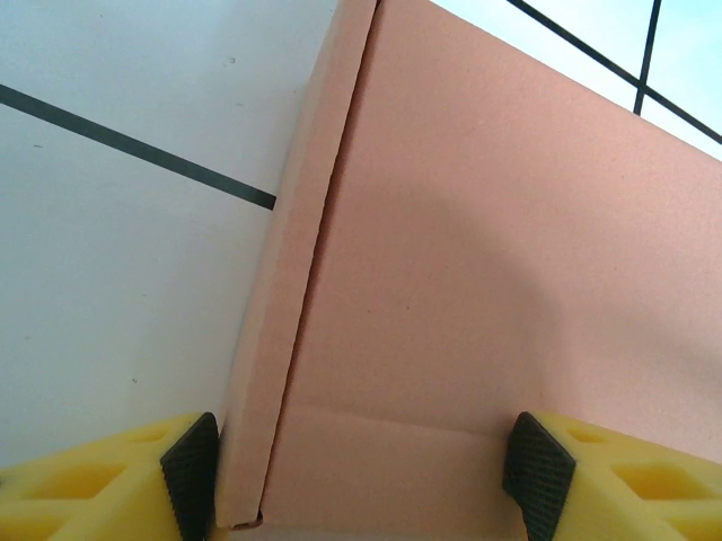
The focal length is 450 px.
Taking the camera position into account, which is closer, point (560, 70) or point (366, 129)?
point (366, 129)

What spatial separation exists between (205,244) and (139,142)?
1.08 inches

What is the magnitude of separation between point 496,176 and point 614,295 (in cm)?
3.7

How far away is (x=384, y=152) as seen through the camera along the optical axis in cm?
7.9

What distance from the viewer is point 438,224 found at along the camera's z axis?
8.2 cm

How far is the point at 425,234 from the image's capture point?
82mm

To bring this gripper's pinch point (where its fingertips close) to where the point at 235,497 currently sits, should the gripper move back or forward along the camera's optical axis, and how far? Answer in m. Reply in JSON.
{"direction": "back", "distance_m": 0.022}

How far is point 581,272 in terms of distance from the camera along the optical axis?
3.62 inches

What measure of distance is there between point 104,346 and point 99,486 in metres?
0.033

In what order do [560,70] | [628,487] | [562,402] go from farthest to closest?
[560,70] → [562,402] → [628,487]

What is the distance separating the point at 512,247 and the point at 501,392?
2.8 centimetres

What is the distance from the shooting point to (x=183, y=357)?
3.99 inches

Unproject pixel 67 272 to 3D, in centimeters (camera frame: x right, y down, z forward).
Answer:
(-6.2, 0.0, 9.5)

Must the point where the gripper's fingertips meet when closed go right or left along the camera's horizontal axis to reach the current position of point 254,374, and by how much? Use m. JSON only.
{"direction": "left", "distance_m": 0.018}

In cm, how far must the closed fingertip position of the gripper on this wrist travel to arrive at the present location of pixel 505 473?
3.2

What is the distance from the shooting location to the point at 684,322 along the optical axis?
100 mm

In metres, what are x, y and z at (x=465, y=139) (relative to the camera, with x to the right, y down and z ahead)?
(0.020, -0.025, 0.085)

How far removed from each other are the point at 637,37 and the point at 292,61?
0.433 ft

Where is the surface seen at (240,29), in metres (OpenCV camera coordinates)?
(-0.030, -0.061, 0.112)

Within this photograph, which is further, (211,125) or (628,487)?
(211,125)

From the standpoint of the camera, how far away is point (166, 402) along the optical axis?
0.326ft

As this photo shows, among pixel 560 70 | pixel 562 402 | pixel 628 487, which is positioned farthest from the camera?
pixel 560 70

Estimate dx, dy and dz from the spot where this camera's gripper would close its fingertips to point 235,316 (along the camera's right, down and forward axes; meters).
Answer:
(-0.031, -0.024, 0.012)

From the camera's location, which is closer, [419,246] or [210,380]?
[419,246]

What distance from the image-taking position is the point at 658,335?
9.8 cm

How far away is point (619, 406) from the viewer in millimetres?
94

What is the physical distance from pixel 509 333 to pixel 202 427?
6.3 cm
